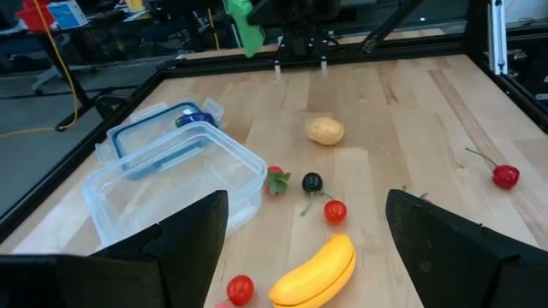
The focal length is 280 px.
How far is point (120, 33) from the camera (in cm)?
323.7
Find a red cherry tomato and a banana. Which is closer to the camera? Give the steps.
Red cherry tomato: pixel (336, 208), depth: about 30.1 cm
Banana: pixel (309, 286), depth: about 23.1 cm
Comparison: 23.1 < 30.1
Answer: banana
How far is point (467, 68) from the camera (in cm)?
53.8
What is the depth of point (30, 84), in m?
3.313
